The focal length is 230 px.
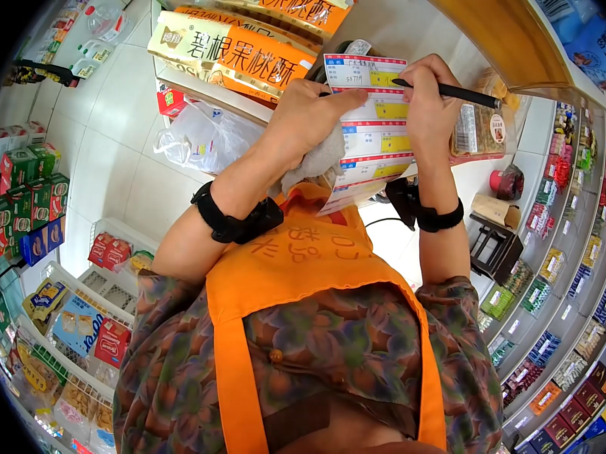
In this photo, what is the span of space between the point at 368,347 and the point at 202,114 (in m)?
0.522

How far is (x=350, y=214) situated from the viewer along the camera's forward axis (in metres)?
0.432

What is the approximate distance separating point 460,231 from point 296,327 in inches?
8.90

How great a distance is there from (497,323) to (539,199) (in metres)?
1.044

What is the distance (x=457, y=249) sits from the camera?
24.6 cm

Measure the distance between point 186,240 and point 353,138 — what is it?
0.201 metres

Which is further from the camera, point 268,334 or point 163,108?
point 163,108

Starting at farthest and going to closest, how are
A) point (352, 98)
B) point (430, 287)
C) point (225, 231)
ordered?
point (430, 287)
point (225, 231)
point (352, 98)

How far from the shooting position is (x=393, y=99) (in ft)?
0.725

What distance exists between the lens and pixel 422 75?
156mm

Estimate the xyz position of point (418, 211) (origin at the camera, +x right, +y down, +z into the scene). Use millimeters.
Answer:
(146, -21, 270)

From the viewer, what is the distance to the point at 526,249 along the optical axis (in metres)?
1.079

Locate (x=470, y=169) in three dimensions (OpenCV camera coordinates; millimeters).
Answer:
(1227, -444, 1355)

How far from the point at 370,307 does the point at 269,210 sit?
15.7cm

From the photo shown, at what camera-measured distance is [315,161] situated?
0.721ft

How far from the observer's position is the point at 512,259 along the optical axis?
1.097 metres

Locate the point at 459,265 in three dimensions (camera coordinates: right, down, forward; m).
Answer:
(0.202, 0.051, 0.251)

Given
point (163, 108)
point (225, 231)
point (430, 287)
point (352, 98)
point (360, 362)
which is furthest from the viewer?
point (163, 108)

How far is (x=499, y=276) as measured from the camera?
1.165m

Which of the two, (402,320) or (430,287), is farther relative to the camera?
(430,287)

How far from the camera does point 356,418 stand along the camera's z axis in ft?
0.382

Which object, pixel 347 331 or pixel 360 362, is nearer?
pixel 360 362

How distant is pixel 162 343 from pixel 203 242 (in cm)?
11.2
